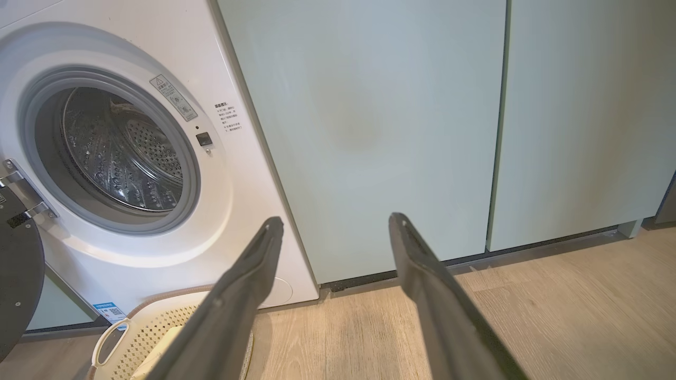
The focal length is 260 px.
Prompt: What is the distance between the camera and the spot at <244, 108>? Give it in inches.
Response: 16.3 inches

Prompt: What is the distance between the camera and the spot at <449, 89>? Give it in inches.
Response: 16.5 inches

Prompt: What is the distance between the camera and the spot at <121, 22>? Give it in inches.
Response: 13.6 inches

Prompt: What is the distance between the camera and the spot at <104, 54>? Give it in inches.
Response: 14.7 inches

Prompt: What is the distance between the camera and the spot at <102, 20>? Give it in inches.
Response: 13.5 inches

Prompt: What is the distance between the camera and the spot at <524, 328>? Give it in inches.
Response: 20.6 inches

